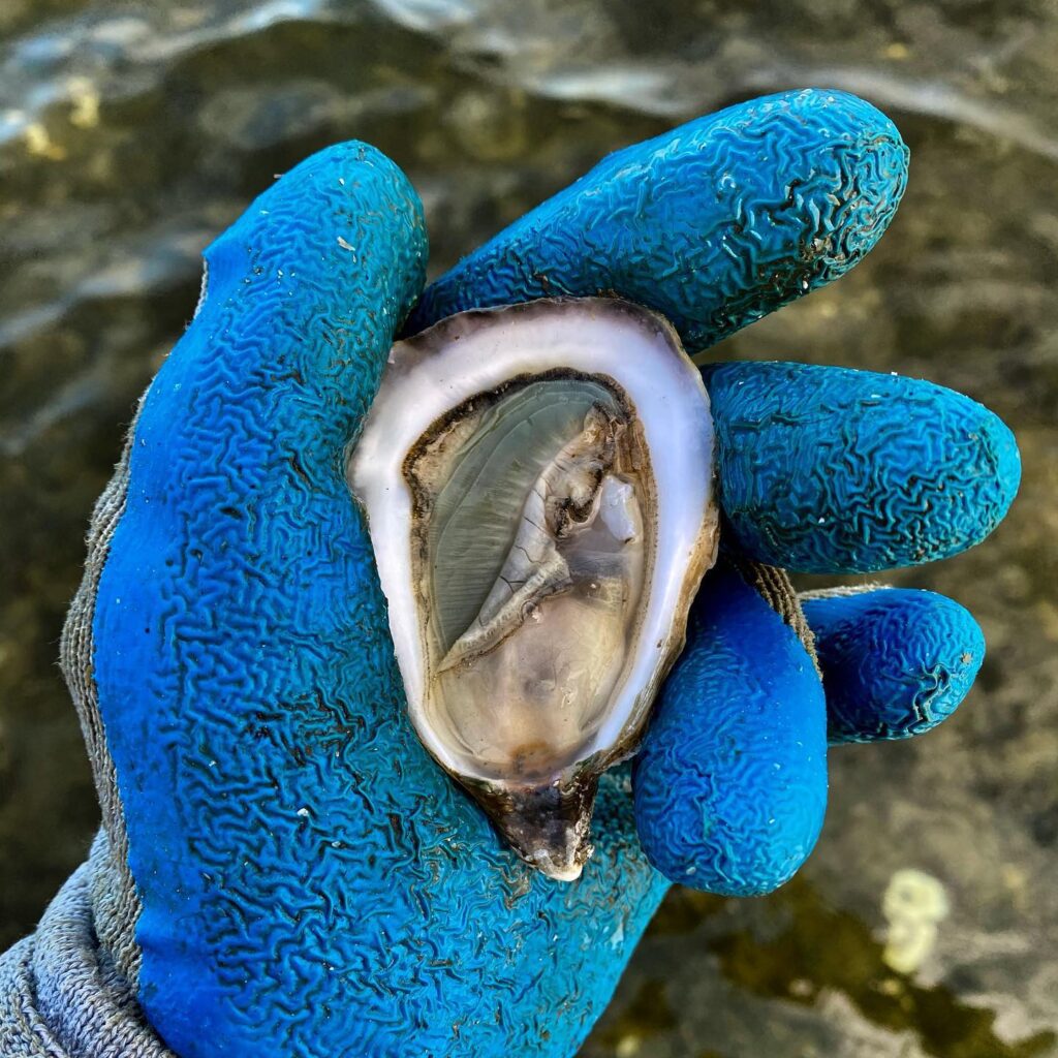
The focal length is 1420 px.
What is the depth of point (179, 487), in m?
0.182
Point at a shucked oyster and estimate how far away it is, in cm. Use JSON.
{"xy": [538, 543], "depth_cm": 21.3}
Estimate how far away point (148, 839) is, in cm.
18.6
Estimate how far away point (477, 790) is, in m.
0.202
